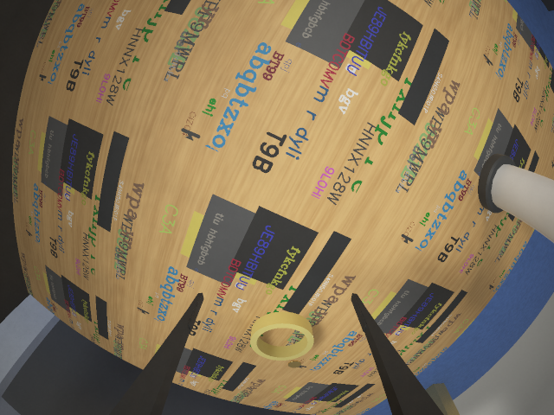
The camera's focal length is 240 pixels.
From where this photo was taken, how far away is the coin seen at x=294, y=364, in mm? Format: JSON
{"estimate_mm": 364}
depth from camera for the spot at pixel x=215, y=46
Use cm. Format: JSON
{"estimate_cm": 20.5}
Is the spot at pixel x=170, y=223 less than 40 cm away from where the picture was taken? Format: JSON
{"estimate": true}
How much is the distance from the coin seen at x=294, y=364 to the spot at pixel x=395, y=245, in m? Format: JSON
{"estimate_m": 0.278}
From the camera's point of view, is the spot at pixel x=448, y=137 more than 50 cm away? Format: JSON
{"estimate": false}
